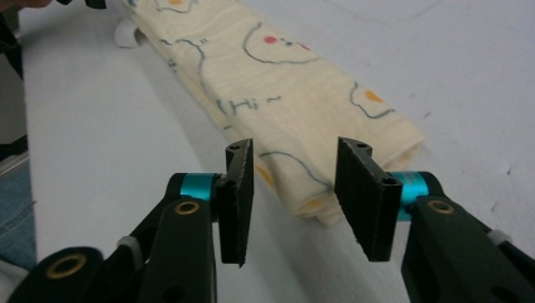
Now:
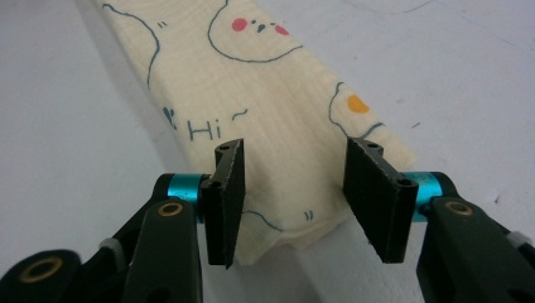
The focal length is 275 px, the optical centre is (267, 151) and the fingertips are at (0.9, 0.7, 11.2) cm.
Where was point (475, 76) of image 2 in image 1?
[481, 65]
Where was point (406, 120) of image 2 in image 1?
[418, 111]
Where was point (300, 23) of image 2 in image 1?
[320, 42]
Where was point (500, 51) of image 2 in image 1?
[505, 38]
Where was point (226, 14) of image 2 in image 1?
[259, 33]
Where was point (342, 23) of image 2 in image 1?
[355, 36]
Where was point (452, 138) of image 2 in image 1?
[462, 122]
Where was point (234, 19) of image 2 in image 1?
[265, 36]
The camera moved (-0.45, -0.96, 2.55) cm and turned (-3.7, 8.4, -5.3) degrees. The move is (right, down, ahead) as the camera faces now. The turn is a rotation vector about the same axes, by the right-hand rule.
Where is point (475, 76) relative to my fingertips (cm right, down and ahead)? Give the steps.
Match in image 1: (481, 65)
Lens distortion: small
Corrected for the turn = (481, 65) rotated by (3.7, -8.4, 5.3) degrees = (433, 71)
Shift in x = 433 - 475 = -42 px
Pixels from centre = 433 - 267 = 166 px
Depth = (focal length × move right - pixels from centre × move ahead) / shift = (275 × (-0.45) - 166 × 2.55) / (-42) = (-123.75 - 423.3) / (-42) = -547.05 / (-42) = 13.0 cm
Right of the camera = (x - centre x) × depth / focal length = (475 - 267) × 13.0 / 275 = 9.8 cm
Down from the camera = (y - centre y) × depth / focal length = (76 - 151) × 13.0 / 275 = -3.5 cm
Offset = (right, down, depth) - fingertips = (9.8, -3.5, 13.0) - (0.9, 0.7, 11.2) = (8.9, -4.2, 1.8) cm
Is that point where the fingertips would close? no
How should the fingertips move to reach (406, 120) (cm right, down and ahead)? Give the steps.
Match in image 1: (418, 111)
Lens distortion: small
Corrected for the turn = (418, 111) rotated by (3.7, -8.4, 5.3) degrees = (374, 108)
Shift in x = 374 - 406 = -32 px
Pixels from centre = 374 - 267 = 107 px
Depth = (focal length × move right - pixels from centre × move ahead) / shift = (275 × (-0.45) - 107 × 2.55) / (-32) = (-123.75 - 272.85) / (-32) = -396.6 / (-32) = 12.4 cm
Right of the camera = (x - centre x) × depth / focal length = (406 - 267) × 12.4 / 275 = 6.3 cm
Down from the camera = (y - centre y) × depth / focal length = (120 - 151) × 12.4 / 275 = -1.4 cm
Offset = (right, down, depth) - fingertips = (6.3, -1.4, 12.4) - (0.9, 0.7, 11.2) = (5.4, -2.1, 1.2) cm
Is that point where the fingertips would close? no
